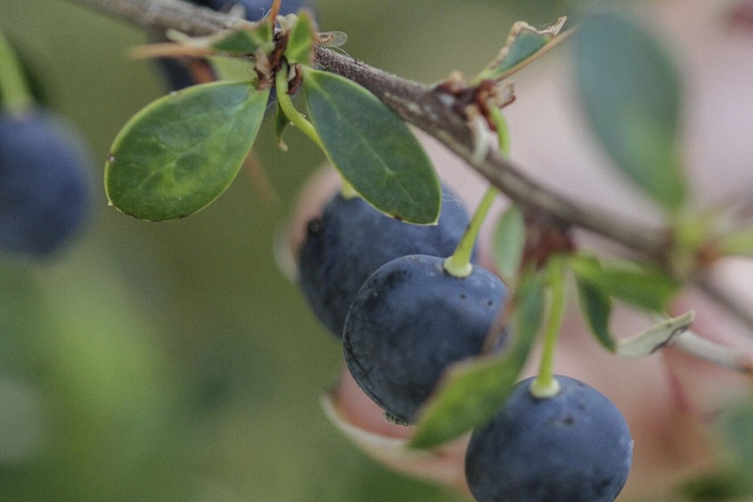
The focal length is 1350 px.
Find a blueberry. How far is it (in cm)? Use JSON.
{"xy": [365, 250], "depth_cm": 8.4}
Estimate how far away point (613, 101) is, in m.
0.07
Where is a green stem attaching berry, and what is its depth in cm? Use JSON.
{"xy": [482, 209], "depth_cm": 7.4}
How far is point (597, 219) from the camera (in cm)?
6.7
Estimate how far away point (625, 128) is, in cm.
6.7
